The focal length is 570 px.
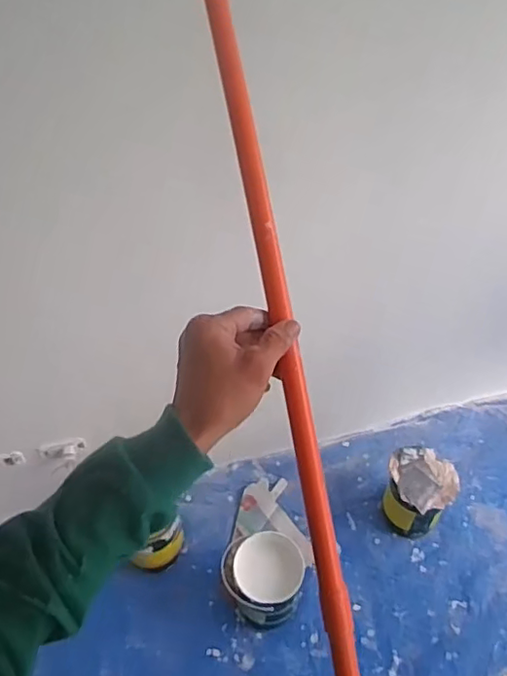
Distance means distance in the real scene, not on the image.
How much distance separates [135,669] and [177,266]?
3.267 ft

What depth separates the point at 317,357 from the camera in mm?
2022

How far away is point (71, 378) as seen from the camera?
4.943 feet

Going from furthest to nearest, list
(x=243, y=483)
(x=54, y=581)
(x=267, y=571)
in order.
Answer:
1. (x=243, y=483)
2. (x=267, y=571)
3. (x=54, y=581)

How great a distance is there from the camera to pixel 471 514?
5.421 feet

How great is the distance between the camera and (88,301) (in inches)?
58.15

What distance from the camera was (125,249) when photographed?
147.8cm

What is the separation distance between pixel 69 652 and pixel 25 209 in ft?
3.481

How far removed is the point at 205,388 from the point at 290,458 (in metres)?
1.387

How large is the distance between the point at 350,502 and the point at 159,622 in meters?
0.605

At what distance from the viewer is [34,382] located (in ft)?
4.810

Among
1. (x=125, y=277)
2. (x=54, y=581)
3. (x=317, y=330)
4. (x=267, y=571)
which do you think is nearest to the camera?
(x=54, y=581)

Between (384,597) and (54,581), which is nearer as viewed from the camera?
(54,581)

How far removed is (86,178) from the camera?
1368mm

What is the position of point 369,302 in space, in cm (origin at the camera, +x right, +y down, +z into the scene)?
(38.2, -11.5, 188.1)

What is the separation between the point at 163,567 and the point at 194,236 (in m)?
0.863

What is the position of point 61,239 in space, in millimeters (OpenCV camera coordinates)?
(-461, -237, 1403)

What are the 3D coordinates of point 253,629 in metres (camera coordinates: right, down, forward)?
(0.001, 0.731, 1.438)

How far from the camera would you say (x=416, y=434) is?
1803mm

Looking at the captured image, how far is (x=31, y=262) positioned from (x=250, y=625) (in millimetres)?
1045

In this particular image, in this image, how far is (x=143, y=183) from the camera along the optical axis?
141.5 cm

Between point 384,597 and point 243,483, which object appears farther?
point 243,483

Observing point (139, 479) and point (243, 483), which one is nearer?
point (139, 479)
